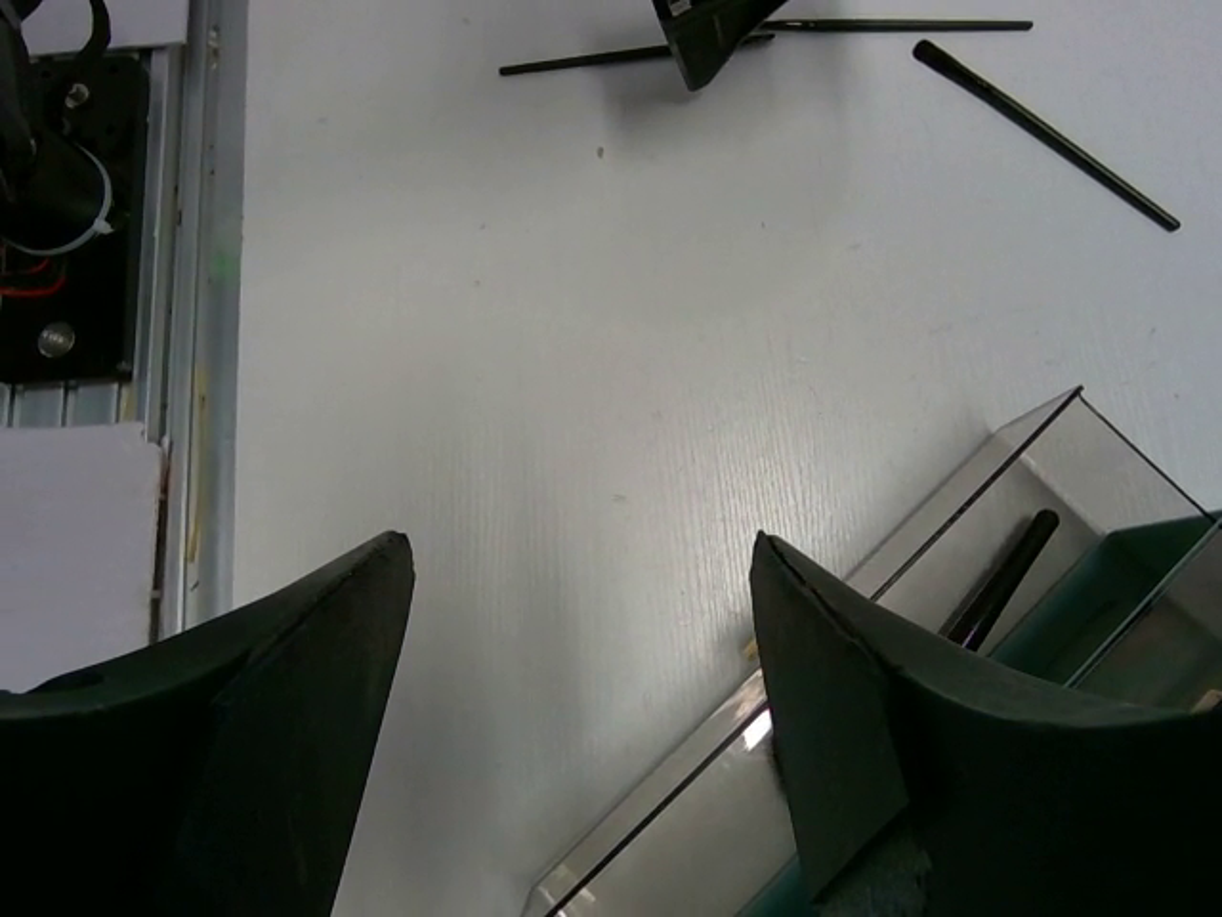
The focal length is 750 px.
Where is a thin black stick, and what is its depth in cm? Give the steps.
Location: (927, 52)
Edge pixels: (916, 45), (1179, 225)
Span in pixels = sqrt((1179 - 916)^2 + (225 - 45)^2) = 319 px
True span ≈ 17.7 cm
Distance = focal length * true span / span in pixels = 750 * 17.7 / 319 = 41.6 cm
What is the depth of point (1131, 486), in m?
0.339
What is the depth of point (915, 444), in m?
0.389
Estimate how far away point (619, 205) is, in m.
0.420
